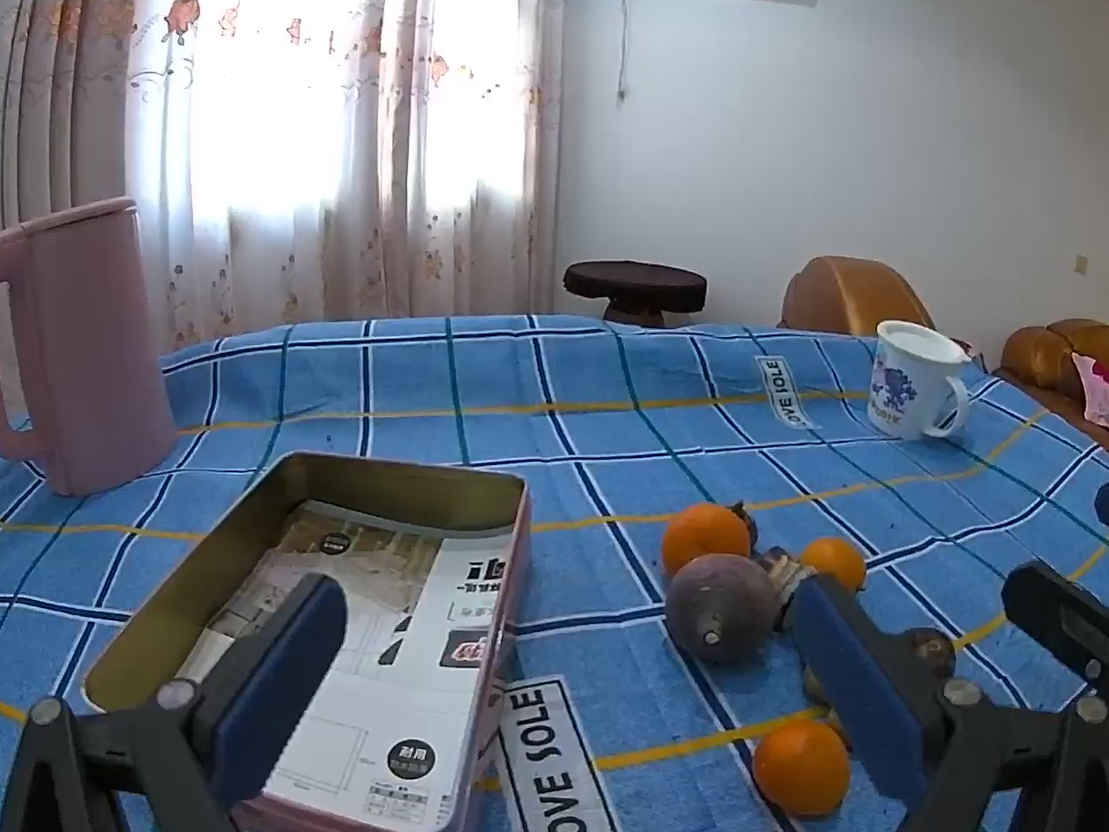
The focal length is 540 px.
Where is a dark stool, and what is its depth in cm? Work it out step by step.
Pixel: (638, 292)
Edge pixels: (565, 283), (704, 302)
Span in pixels = sqrt((704 - 565)^2 + (302 - 283)^2) = 140 px
Real span ≈ 58.1 cm
Depth = focal length * real span / span in pixels = 540 * 58.1 / 140 = 224.1 cm
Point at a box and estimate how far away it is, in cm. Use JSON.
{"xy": [369, 786], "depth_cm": 15.6}
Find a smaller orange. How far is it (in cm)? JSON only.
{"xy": [800, 762], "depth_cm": 14.8}
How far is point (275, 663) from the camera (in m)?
0.07
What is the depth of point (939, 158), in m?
1.89
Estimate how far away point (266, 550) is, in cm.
26.9
